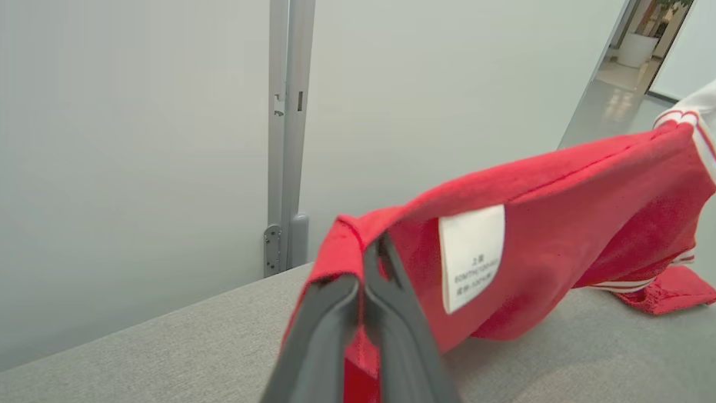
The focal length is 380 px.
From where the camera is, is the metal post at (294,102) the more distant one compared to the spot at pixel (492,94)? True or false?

false

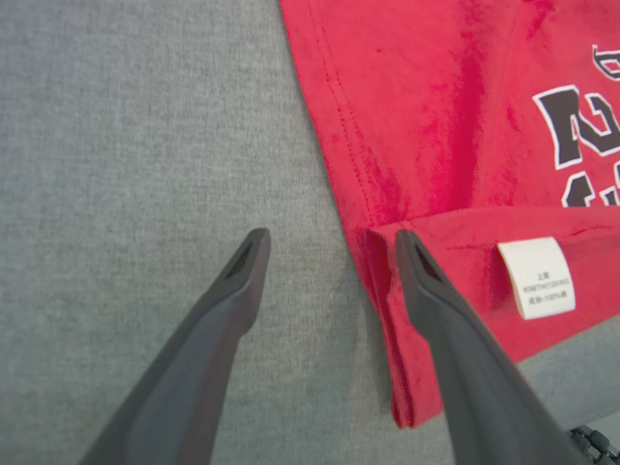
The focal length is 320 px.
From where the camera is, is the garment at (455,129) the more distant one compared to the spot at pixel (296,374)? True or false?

true

